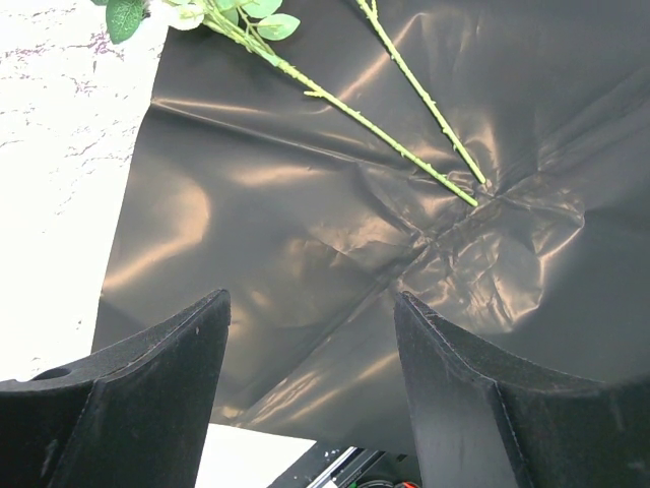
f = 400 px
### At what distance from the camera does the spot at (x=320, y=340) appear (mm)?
Close to 365mm.

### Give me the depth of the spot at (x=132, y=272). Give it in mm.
Around 338mm.

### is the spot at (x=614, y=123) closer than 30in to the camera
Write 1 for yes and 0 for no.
1

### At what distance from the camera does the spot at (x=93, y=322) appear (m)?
I'd say 0.337m.

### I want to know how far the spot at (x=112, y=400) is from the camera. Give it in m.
0.070m or so.

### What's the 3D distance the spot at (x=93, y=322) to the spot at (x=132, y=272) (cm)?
5.4cm

